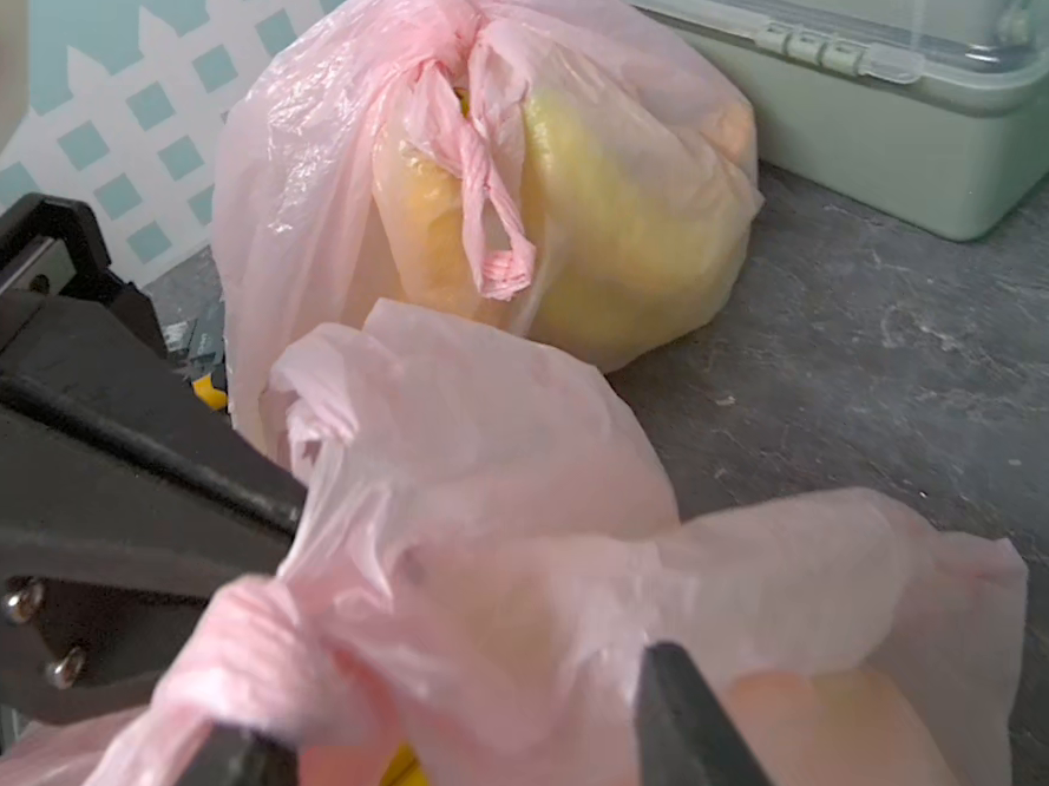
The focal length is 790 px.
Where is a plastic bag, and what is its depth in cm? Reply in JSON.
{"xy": [493, 157], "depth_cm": 31.5}
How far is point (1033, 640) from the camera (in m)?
0.298
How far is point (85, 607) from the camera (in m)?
0.147
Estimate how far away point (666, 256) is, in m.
0.371
